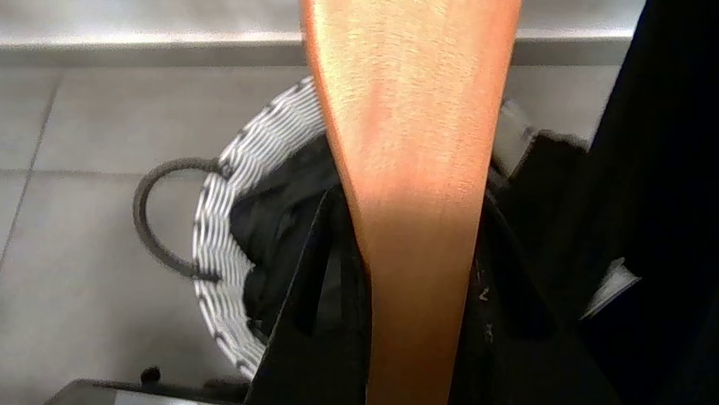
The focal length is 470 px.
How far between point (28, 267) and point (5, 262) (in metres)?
0.058

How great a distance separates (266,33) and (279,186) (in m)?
0.467

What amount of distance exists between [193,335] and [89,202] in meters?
0.351

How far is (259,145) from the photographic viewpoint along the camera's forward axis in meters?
0.533

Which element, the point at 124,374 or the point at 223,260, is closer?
the point at 223,260

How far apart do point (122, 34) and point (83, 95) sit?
179 millimetres

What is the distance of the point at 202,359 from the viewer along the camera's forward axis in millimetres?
778

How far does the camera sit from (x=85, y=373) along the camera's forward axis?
814 millimetres

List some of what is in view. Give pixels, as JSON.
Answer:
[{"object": "brown wooden hanger", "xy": [408, 93]}, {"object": "loop handle", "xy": [142, 216]}]

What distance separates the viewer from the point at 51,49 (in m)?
0.974

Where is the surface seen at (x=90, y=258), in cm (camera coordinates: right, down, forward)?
(-50.0, 10.4, 87.8)

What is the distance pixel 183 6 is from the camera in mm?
823

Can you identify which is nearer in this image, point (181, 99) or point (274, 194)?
point (274, 194)

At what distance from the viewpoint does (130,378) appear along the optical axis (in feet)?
2.604

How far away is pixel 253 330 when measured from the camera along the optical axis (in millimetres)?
512

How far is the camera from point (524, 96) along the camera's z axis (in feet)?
2.623

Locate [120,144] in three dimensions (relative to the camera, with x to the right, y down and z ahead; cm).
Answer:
(-47.4, -11.4, 93.8)
